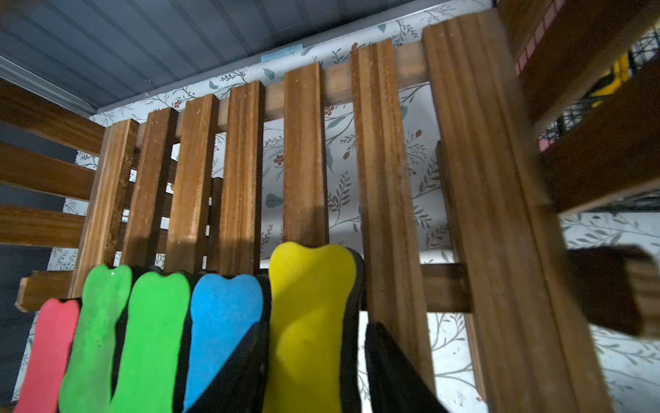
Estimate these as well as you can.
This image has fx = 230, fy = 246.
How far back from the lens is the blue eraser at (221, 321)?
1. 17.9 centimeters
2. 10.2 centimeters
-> 2
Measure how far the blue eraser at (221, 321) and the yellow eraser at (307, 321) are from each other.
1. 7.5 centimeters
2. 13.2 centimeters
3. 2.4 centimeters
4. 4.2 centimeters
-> 4
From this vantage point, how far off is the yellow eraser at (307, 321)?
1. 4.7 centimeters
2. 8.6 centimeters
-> 2
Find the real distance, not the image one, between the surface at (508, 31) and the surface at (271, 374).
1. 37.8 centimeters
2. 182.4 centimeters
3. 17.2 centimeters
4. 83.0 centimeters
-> 3
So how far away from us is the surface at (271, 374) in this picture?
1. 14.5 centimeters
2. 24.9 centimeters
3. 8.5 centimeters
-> 3
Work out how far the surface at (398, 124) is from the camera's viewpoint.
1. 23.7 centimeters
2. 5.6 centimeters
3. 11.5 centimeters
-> 3
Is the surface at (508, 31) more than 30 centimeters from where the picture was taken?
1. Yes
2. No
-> 2
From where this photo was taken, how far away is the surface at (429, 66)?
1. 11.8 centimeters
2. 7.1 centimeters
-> 1
